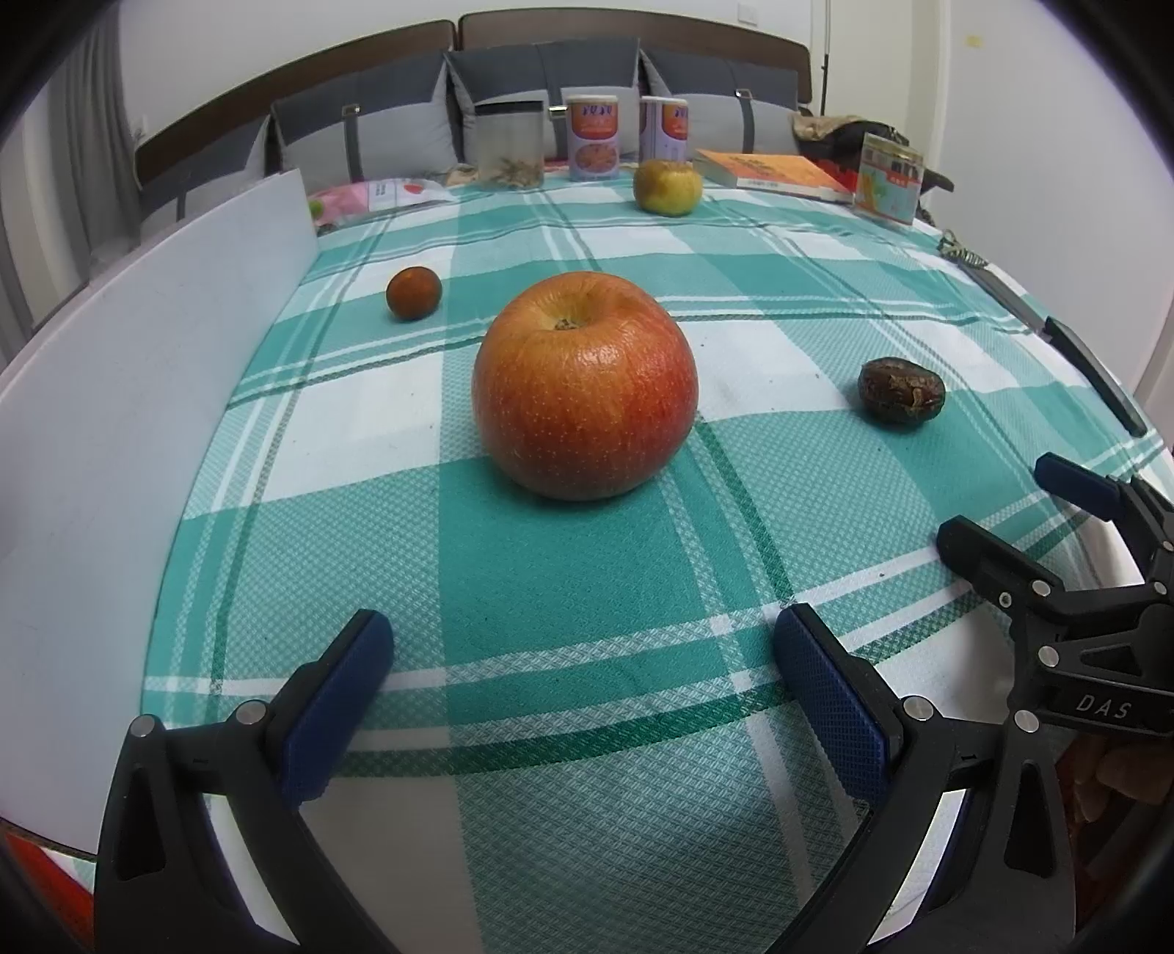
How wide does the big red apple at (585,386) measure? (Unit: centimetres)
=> 6.2 cm
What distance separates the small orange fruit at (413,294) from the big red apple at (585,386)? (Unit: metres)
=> 0.162 m
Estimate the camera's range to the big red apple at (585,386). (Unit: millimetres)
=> 103 mm
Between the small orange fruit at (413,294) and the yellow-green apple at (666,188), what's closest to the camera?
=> The small orange fruit
